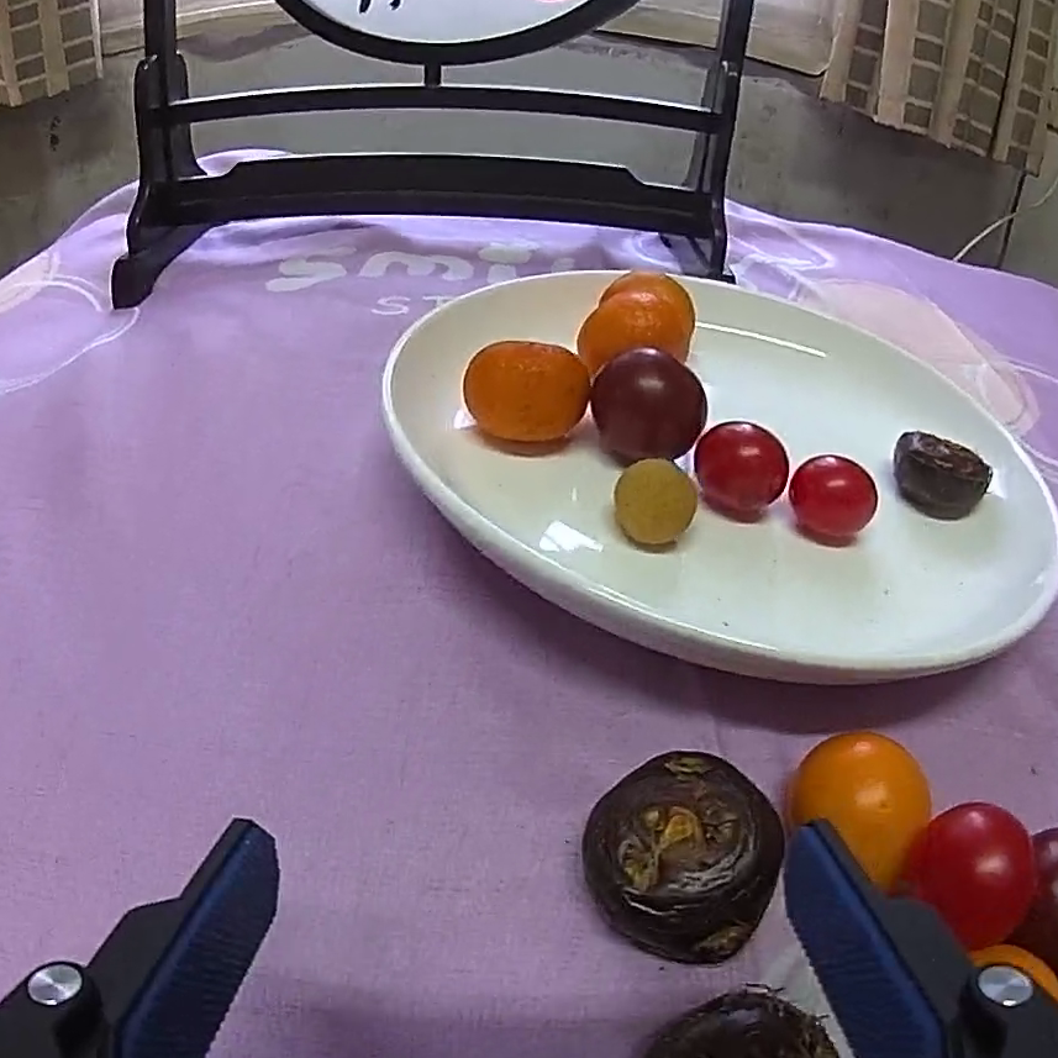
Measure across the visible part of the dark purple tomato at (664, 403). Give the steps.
Real size: about 4.0 cm
Edges: (592, 411), (706, 399)
Size in pixels = sqrt((706 - 592)^2 + (411 - 399)^2) = 115 px
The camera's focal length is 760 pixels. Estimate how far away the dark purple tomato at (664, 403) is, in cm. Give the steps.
Distance = focal length * real size / size in pixels = 760 * 4.0 / 115 = 26.4 cm
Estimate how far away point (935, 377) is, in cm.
30.3
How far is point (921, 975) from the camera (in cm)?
7.4
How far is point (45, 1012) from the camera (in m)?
0.062
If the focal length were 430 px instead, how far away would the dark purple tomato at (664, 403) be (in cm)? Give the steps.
Distance = focal length * real size / size in pixels = 430 * 4.0 / 115 = 15.0 cm
